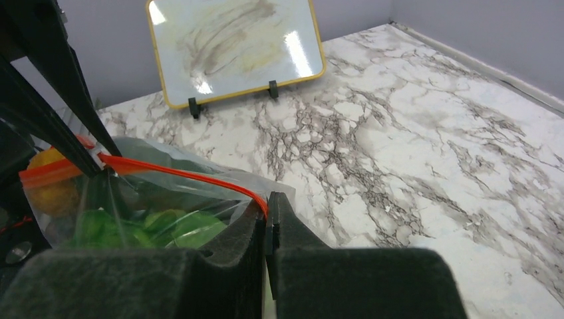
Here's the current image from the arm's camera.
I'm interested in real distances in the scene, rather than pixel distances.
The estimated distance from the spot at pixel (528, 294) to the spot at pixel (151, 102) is 64.6 cm.
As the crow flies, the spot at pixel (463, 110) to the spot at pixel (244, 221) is 46.7 cm.
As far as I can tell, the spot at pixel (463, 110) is 44.7 cm from the camera.
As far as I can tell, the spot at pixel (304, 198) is 37.3 cm from the camera.
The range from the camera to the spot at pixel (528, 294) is 26.1 cm.
